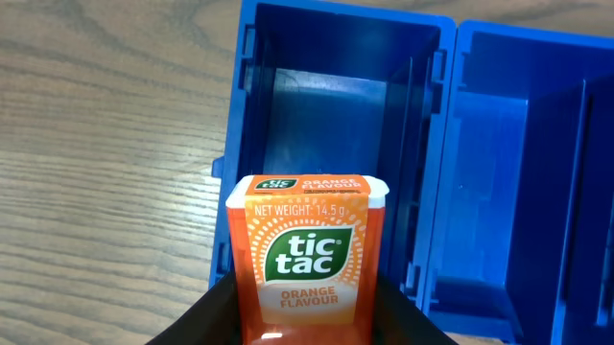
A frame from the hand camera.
The depth at the orange mint box at (x=309, y=253) is 8 cm.
The camera's distance to the surface at (x=448, y=36) comes out to 14 cm.
Going straight from the surface at (x=503, y=244) to the orange mint box at (x=309, y=253) covers 21 cm.
Looking through the camera, the surface at (x=416, y=78) is about 16 cm away.
For the surface at (x=242, y=287) versus the surface at (x=531, y=287), closer to the camera is the surface at (x=242, y=287).
